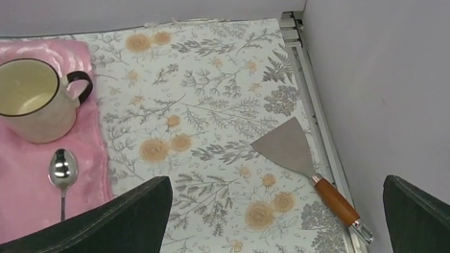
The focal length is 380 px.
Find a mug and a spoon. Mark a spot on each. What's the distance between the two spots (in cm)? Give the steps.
Mug: pixel (24, 91), depth ≈ 48.8 cm
Spoon: pixel (62, 168), depth ≈ 50.3 cm
Difference in the image plane ≈ 11.0 cm
Depth difference = 50.3 − 48.8 = 1.5 cm
Straight-line distance = √(difference in the image plane² + depth difference²) = √(11.0² + 1.5²) = 11.1 cm
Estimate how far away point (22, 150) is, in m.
0.513
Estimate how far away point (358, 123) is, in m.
0.551
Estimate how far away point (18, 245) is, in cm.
8.0
